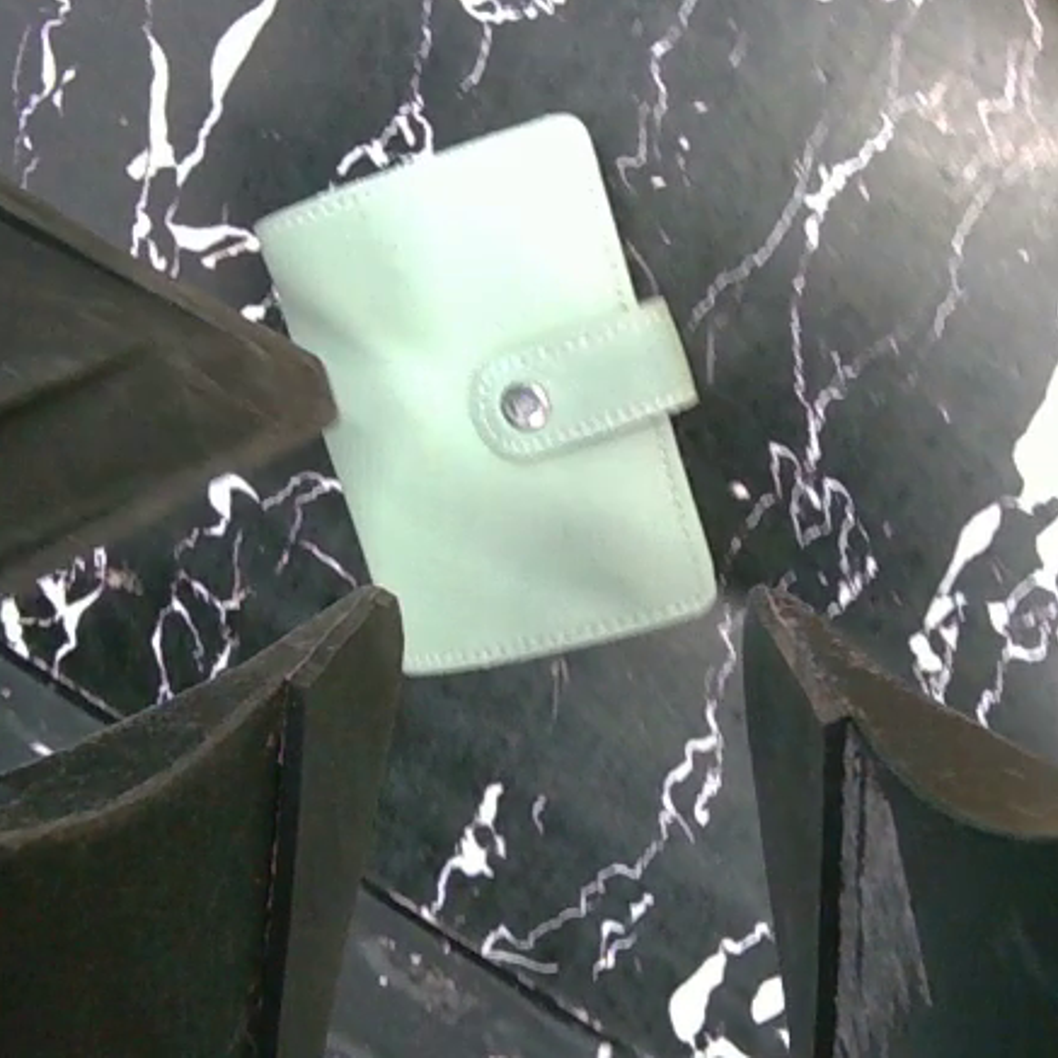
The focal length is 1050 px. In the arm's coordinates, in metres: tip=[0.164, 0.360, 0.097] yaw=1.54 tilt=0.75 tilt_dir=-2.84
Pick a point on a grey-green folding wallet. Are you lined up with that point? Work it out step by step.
Grey-green folding wallet: pixel (507, 369)
Where the gripper would land if lowered vertically: (677, 517)
Gap right in the picture ≈ -0.033 m
Gap up in the picture ≈ 0.030 m
Picture right, in the arm's axes = (cos(yaw), sin(yaw)) = (cos(1.54), sin(1.54)) = (0.031, 1.000)
Picture up, in the arm's axes = (-sin(yaw), cos(yaw)) = (-1.000, 0.031)
Move = gap right × picture right + gap up × picture up = -0.033 × (0.031, 1.000) + 0.030 × (-1.000, 0.031) = (-0.031, -0.032) m
New position = tip + move = (0.164, 0.360) + (-0.031, -0.032) = (0.133, 0.328) m
Length of the move = √((-0.031)² + (-0.032)²) = 0.045 m
Lined up (within 0.02 m)? 0.045 ≥ 0.02, so no
